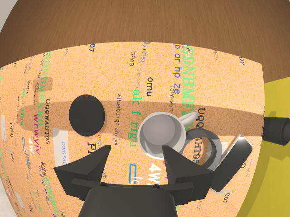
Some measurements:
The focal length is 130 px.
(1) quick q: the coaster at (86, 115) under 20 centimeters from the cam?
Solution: No
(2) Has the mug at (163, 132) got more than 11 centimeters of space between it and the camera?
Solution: Yes
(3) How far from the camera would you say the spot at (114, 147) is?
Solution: Approx. 25.9 centimeters
